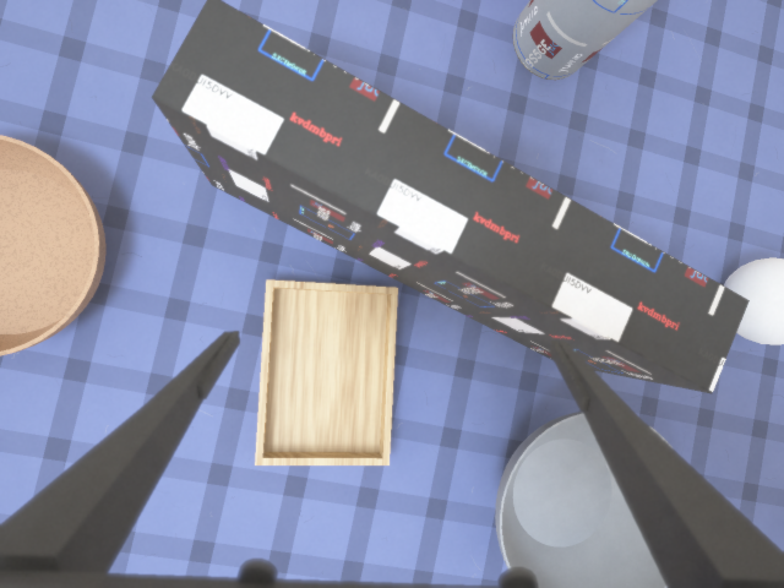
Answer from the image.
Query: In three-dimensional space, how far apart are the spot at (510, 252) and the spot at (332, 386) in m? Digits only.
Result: 0.156
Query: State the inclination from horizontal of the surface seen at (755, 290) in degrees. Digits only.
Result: 64
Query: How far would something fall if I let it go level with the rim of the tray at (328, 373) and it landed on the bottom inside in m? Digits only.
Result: 0.013
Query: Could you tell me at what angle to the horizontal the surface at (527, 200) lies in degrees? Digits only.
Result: 0
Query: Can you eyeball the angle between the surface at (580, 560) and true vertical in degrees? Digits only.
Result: 44
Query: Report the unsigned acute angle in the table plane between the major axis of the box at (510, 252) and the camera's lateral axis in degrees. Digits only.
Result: 26
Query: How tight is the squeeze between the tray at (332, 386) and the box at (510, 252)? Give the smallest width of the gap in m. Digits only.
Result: 0.006
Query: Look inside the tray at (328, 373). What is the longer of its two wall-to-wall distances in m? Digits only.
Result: 0.096
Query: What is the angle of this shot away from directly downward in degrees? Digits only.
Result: 10
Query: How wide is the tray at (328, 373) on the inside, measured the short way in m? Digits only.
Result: 0.068
